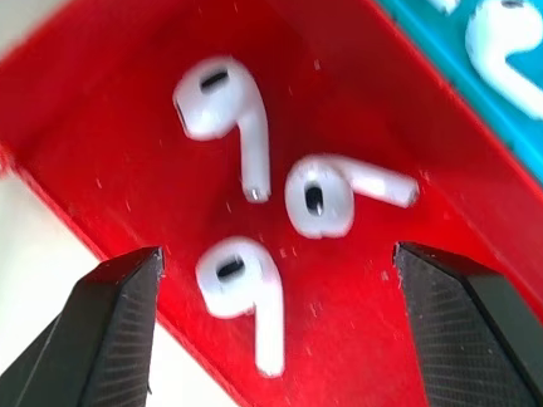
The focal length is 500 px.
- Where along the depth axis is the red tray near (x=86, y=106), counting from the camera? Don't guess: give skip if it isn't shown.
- 12.0 centimetres
